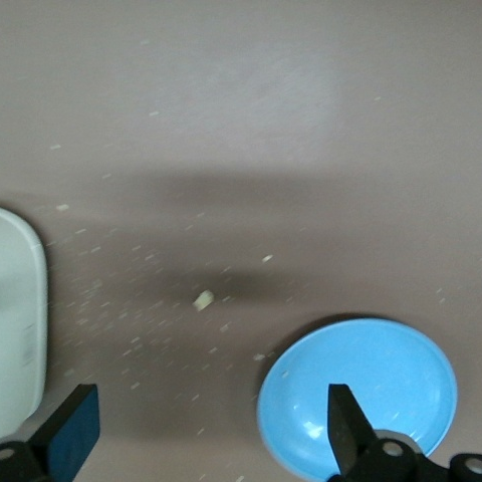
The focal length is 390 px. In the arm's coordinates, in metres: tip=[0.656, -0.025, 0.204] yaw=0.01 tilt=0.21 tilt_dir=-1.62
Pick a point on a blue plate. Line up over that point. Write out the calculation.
Blue plate: at (400, 377)
Spot straight below the gripper: (230, 244)
Offset right in the image ≈ 0.173 m
Offset up in the image ≈ -0.144 m
Image right, in the arm's axes = (cos(yaw), sin(yaw)) = (cos(0.01), sin(0.01)) = (1.000, 0.010)
Image up, in the arm's axes = (-sin(yaw), cos(yaw)) = (-0.010, 1.000)
Move = offset right · image right + offset up · image up = 0.173 · (1.000, 0.010) + (-0.144) · (-0.010, 1.000) = (0.174, -0.142) m
Goal = tip + move = (0.656, -0.025) + (0.174, -0.142) = (0.830, -0.167) m
Length of the move = √(0.174² + (-0.142)²) = 0.225 m
Lined up before moving (within 0.02 m)? 0.225 ≥ 0.02, so no
